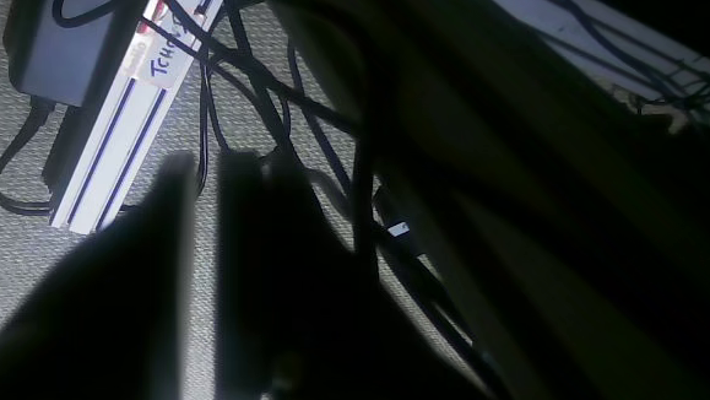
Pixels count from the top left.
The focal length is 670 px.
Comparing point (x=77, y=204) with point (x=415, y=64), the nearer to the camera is point (x=415, y=64).
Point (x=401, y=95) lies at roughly 10 inches from the camera.
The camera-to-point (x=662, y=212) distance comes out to 7 inches.
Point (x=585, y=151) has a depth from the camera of 7 inches.
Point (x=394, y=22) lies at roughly 10 inches from the camera.
